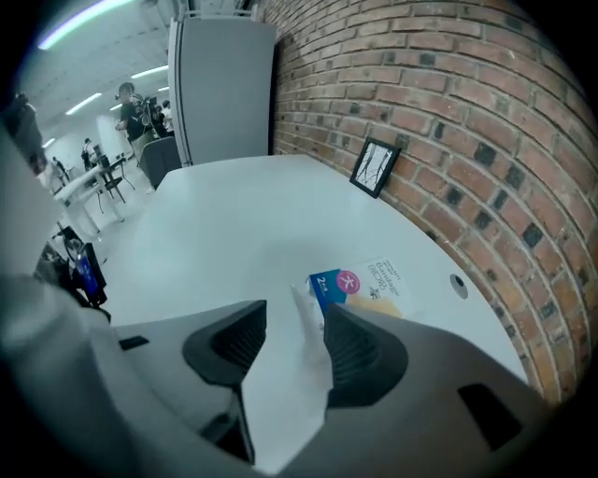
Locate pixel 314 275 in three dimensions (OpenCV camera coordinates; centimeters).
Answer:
(2.0, 4.8, 16.1)

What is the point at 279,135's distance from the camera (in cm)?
81.4

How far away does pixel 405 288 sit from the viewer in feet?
0.587

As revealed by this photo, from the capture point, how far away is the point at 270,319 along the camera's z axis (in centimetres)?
14.0

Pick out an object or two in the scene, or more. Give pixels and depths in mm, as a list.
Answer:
- small packet (360, 286): 162 mm

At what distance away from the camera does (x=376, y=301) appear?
0.499 ft

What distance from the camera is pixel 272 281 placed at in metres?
0.174

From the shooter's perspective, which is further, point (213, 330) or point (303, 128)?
point (303, 128)

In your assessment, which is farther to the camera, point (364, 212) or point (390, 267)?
point (364, 212)

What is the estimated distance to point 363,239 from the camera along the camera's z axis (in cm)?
24.8

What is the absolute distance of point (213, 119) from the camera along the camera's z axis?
0.581 m

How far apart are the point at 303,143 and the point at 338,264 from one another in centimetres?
66.7

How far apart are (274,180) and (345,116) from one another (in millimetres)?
343

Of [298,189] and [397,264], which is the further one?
[298,189]

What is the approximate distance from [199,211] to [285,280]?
9.10 inches

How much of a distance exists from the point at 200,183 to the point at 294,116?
0.613 m

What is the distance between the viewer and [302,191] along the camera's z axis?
0.350 metres

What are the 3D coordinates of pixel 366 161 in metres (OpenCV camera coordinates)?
(0.206, -0.220, 0.370)
